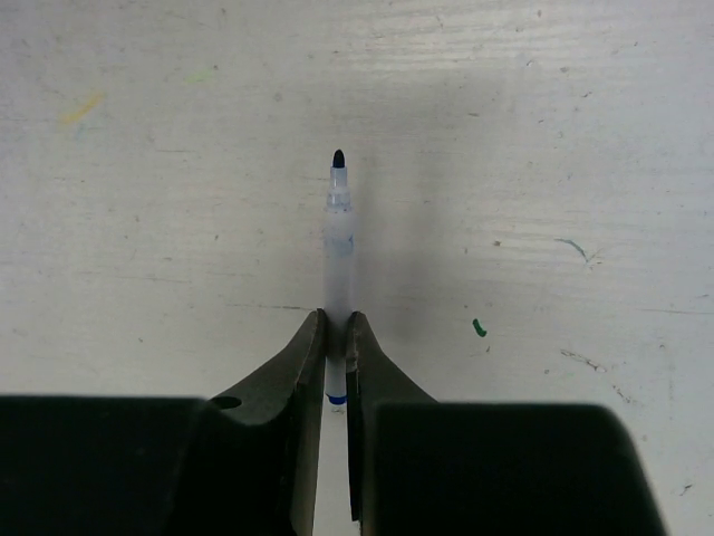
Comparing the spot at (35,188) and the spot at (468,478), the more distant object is the spot at (35,188).
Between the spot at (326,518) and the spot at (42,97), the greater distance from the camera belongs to the spot at (326,518).
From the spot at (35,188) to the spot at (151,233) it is 5.4 cm.
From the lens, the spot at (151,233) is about 17.9 cm away.
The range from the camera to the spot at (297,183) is 16.1 cm.
